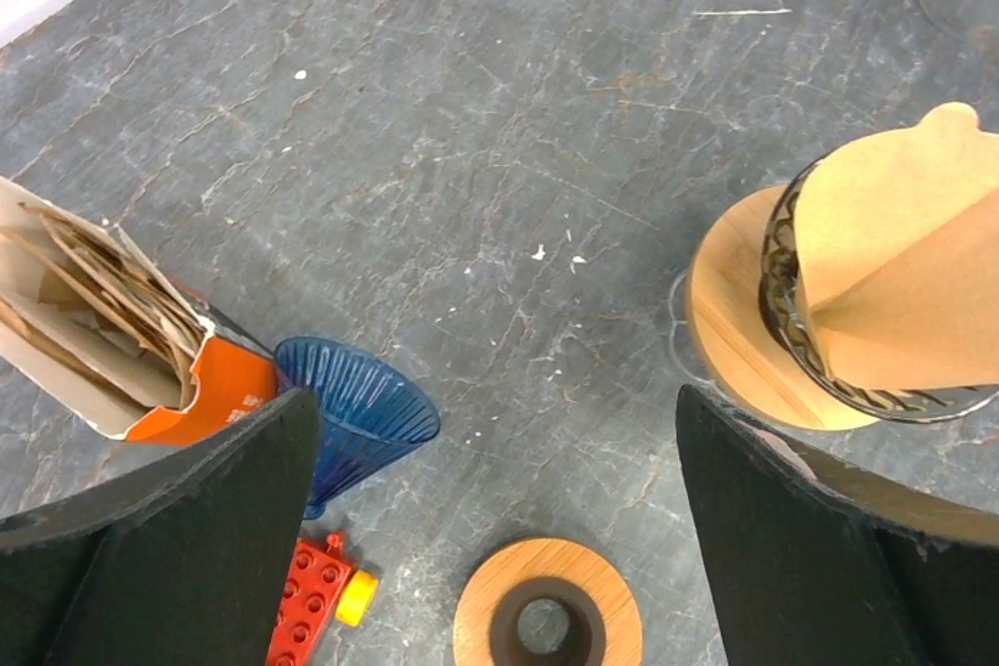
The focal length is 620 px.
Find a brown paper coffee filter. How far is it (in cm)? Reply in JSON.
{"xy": [950, 235], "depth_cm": 24.7}
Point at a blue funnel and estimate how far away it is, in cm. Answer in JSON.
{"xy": [380, 418], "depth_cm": 35.9}
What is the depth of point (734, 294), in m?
0.29
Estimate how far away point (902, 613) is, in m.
0.07
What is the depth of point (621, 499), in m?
0.36
